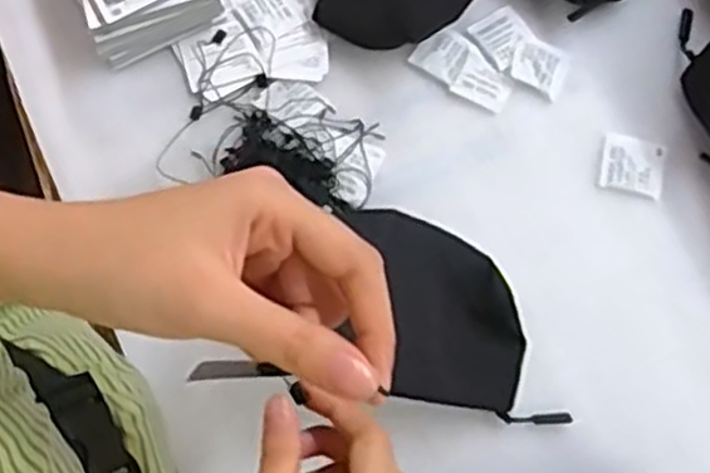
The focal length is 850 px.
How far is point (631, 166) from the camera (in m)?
0.576
